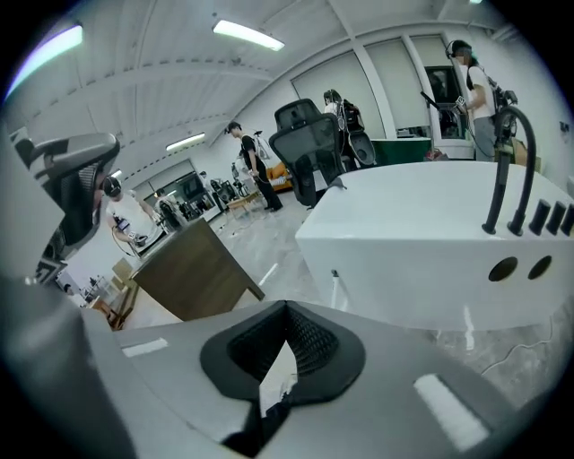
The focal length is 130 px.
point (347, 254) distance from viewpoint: 39cm
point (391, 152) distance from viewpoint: 163cm
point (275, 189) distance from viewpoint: 351cm
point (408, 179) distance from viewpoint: 58cm
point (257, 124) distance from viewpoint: 314cm
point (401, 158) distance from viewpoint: 159cm
